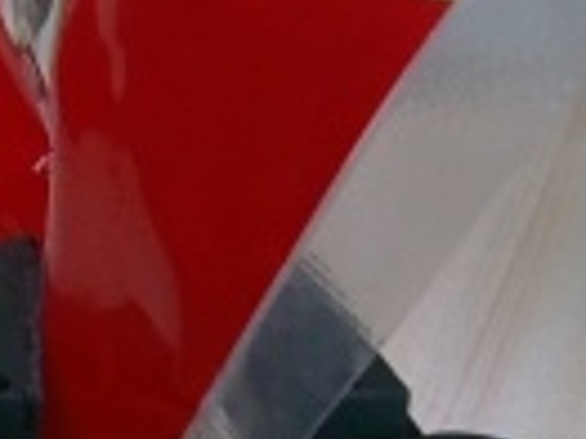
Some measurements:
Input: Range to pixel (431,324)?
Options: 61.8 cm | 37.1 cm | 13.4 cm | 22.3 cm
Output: 22.3 cm
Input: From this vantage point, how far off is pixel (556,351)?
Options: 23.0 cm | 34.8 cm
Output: 23.0 cm
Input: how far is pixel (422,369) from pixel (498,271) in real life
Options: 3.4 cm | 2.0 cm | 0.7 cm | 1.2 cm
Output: 3.4 cm
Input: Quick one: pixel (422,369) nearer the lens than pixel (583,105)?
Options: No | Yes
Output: Yes
